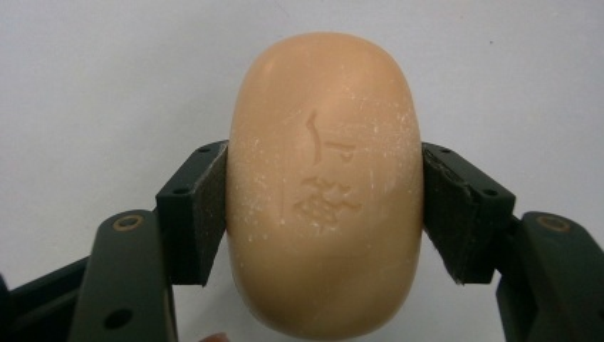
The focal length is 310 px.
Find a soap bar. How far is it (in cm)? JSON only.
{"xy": [325, 181], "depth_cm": 7.9}
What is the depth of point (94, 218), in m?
0.135
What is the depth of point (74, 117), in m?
0.144
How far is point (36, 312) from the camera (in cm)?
6.4
